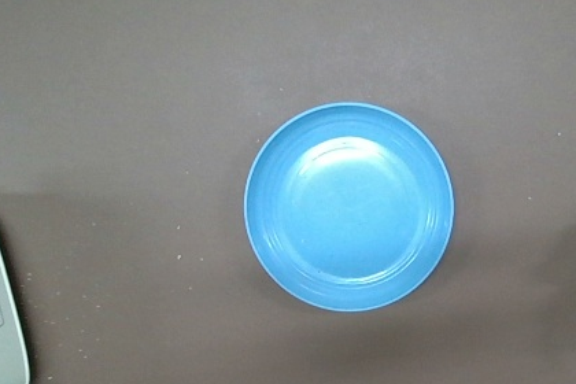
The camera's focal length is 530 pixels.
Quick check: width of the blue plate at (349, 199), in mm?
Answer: I'd estimate 198 mm.
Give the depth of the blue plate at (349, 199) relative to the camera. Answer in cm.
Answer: Its depth is about 51.8 cm.
